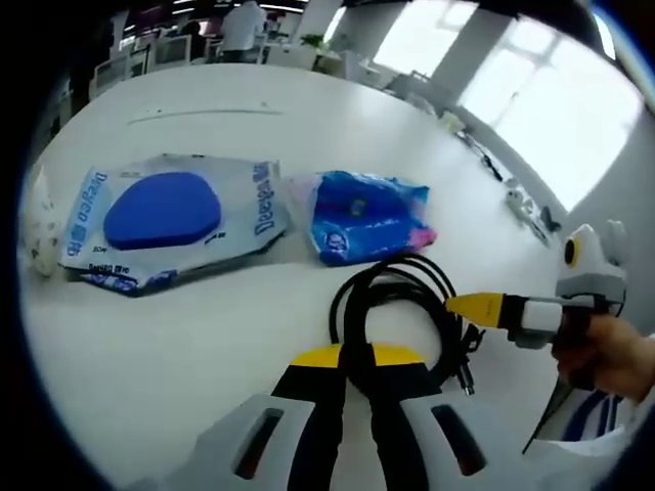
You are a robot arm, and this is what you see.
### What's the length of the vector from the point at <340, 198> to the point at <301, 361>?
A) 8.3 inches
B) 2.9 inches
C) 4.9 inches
C

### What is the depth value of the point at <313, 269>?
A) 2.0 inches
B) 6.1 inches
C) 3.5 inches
B

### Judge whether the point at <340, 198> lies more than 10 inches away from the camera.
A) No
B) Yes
A

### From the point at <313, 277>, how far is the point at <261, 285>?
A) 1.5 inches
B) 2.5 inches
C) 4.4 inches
A

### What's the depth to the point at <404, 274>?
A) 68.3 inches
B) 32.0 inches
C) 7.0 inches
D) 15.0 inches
C

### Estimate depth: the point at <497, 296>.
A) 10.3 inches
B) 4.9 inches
B

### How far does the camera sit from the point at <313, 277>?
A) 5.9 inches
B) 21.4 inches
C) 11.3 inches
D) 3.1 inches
A

